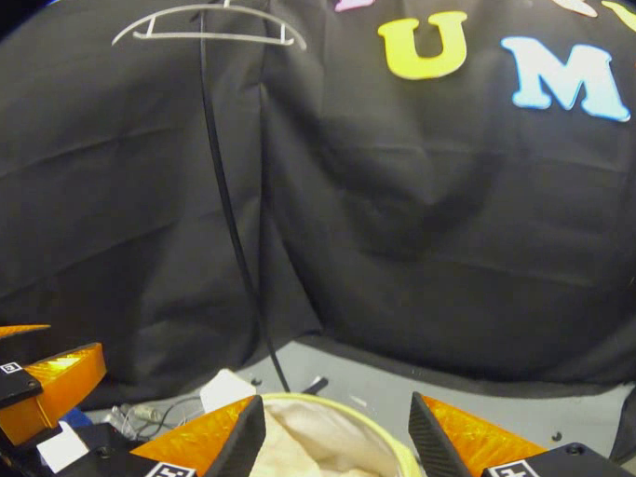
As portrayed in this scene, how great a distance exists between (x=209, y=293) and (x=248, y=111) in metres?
0.78

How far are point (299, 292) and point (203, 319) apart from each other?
0.41 m

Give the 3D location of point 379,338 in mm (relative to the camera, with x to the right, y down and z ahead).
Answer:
(223, 410, 1007)

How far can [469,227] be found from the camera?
74.7cm

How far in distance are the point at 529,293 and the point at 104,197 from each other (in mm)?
1298

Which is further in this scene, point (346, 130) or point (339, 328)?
point (339, 328)

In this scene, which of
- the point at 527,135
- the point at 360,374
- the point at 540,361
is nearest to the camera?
the point at 527,135

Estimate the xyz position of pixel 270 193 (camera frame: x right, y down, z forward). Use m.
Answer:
(-0.181, -0.198, 1.115)

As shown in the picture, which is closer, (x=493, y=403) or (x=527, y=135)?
(x=527, y=135)

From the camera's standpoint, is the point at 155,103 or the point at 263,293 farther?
the point at 263,293

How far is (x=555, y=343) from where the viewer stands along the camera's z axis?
64.4 cm

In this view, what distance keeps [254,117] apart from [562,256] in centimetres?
114.6

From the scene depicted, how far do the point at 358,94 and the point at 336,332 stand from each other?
3.235 feet

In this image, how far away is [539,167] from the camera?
0.59 m

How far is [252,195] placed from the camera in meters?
1.09

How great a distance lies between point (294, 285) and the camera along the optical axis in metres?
1.19

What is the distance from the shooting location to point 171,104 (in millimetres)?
815

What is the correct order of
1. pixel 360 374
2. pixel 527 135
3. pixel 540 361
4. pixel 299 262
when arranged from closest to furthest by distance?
pixel 527 135, pixel 540 361, pixel 360 374, pixel 299 262

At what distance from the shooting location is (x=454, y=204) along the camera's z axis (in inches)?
29.78

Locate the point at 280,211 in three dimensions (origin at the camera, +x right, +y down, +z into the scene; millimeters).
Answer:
(-140, -119, 1111)

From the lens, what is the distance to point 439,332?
87.0 centimetres

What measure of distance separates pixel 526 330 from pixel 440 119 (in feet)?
2.44

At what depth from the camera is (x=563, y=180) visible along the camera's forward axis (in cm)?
55.7
